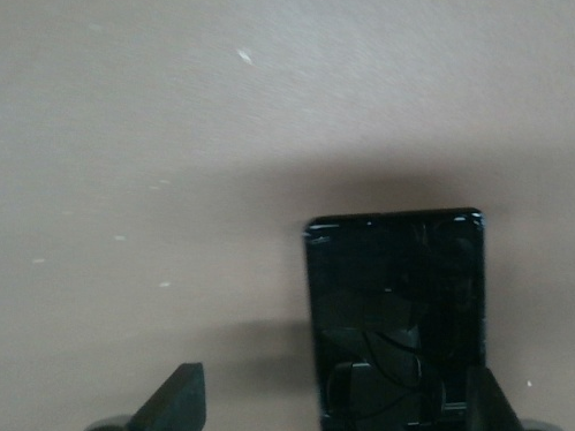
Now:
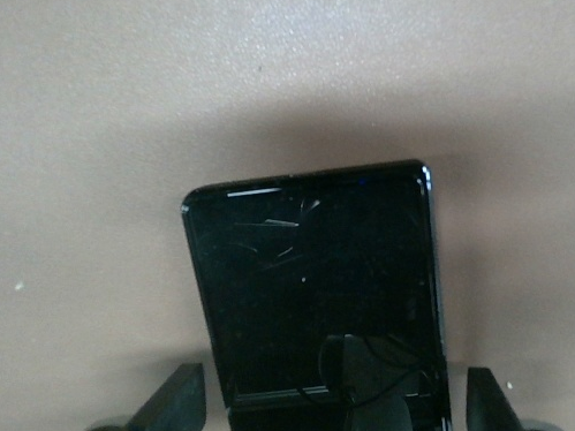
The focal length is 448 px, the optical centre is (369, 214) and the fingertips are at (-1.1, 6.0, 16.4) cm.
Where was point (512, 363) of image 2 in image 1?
[533, 363]
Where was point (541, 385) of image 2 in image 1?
[553, 384]
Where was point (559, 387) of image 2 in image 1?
[567, 387]
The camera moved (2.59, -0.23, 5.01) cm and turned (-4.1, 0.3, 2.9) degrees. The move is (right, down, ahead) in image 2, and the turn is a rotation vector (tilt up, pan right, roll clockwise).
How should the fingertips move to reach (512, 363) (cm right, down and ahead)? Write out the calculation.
Same point in image 1: (533, 363)
Lens distortion: small
Without the rotation = (533, 363) rotated by (4.1, -0.3, -2.9) degrees = (533, 320)
Parallax in y = 320 − 363 = -43 px
Pixels from centre = 320 − 214 = 106 px
Depth = (focal length × move down − pixels from centre × move ahead) / parallax = (448 × (-0.23) − 106 × 5.01) / (-43) = (-103.04 − 531.06) / (-43) = -634.1 / (-43) = 14.7 cm
Right of the camera = (x − centre x) × depth / focal length = (512 − 369) × 14.7 / 448 = 4.7 cm
Down from the camera = (y − centre y) × depth / focal length = (363 − 214) × 14.7 / 448 = 4.9 cm
From the fingertips = (right, down, depth) − fingertips = (4.7, 4.9, 14.7) − (-1.1, 6.0, 16.4) = (5.8, -1.1, -1.7) cm
Between the fingers? no
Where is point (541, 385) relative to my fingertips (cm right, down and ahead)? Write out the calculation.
Same point in image 1: (553, 384)
Lens distortion: small
Without the rotation = (553, 384) rotated by (4.1, -0.3, -2.9) degrees = (553, 339)
Parallax in y = 339 − 385 = -46 px
Pixels from centre = 339 − 214 = 125 px
Depth = (focal length × move down − pixels from centre × move ahead) / parallax = (448 × (-0.23) − 125 × 5.01) / (-46) = (-103.04 − 626.25) / (-46) = -729.29 / (-46) = 15.9 cm
Right of the camera = (x − centre x) × depth / focal length = (541 − 369) × 15.9 / 448 = 6.1 cm
Down from the camera = (y − centre y) × depth / focal length = (385 − 214) × 15.9 / 448 = 6.1 cm
From the fingertips = (right, down, depth) − fingertips = (6.1, 6.1, 15.9) − (-1.1, 6.0, 16.4) = (7.2, 0.1, -0.5) cm
Between the fingers? no
